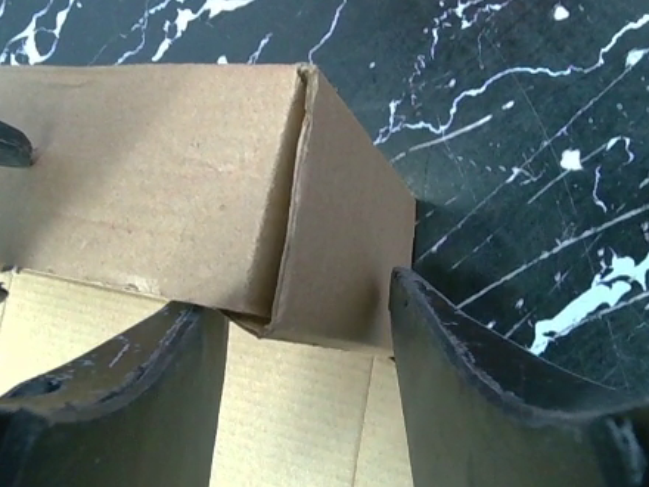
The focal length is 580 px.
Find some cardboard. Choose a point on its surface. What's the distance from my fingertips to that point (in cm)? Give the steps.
Where the fingertips would meet: pixel (311, 285), depth ≈ 14.9 cm
Cardboard: pixel (226, 188), depth ≈ 11.3 cm
Ahead = object depth - fingertip depth = 11.3 - 14.9 = -3.6 cm
Right of the fingertips ≈ -1.6 cm
Down from the fingertips ≈ -2.4 cm
Distance = sqrt(ahead^2 + right^2 + down^2) = sqrt((-3.6)^2 + (-1.6)^2 + (-2.4)^2) = 4.6 cm
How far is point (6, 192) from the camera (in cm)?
13.4
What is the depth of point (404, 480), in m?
0.176
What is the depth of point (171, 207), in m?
0.116
